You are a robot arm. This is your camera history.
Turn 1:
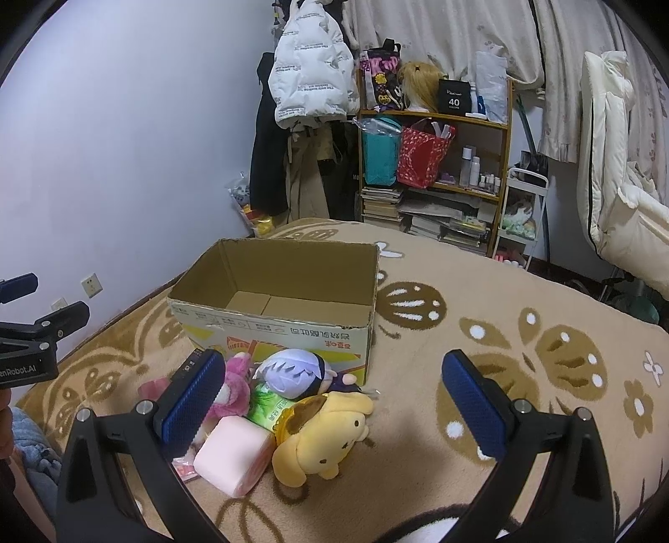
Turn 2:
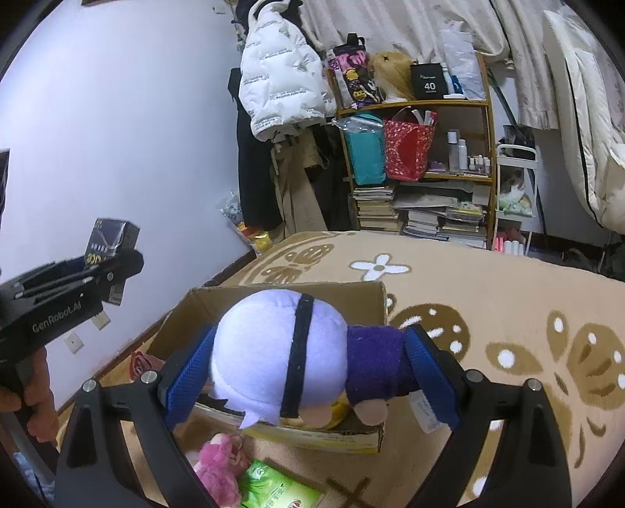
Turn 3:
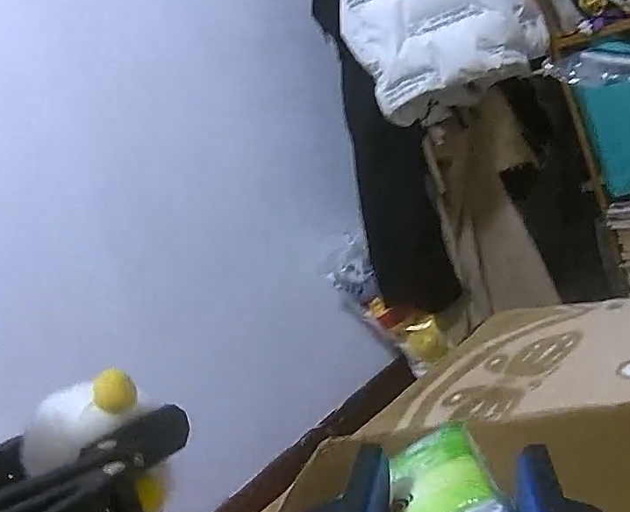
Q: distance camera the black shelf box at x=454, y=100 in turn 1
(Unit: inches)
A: Maybe 32 inches.
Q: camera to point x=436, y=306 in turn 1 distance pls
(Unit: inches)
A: The depth is 16 inches.
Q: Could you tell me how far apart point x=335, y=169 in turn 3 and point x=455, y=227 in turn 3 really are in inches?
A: About 15 inches.
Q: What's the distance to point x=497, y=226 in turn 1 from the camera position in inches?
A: 38 inches, roughly.
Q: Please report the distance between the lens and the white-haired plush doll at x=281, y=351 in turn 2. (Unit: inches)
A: It's roughly 3 inches from the lens.
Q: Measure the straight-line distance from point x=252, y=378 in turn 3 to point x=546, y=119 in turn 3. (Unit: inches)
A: Estimated: 38 inches.
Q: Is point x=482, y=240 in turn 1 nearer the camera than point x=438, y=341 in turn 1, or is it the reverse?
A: point x=438, y=341 in turn 1
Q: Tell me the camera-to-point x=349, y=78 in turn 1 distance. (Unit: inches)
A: It's 33 inches away.
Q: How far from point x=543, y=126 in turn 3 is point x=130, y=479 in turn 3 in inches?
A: I get 52 inches.
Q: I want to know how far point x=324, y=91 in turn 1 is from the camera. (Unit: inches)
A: 31 inches from the camera.
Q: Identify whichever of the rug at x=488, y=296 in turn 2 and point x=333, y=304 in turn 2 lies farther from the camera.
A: Farther: the rug at x=488, y=296 in turn 2
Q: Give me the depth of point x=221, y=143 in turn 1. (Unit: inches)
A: I'd say 43 inches.
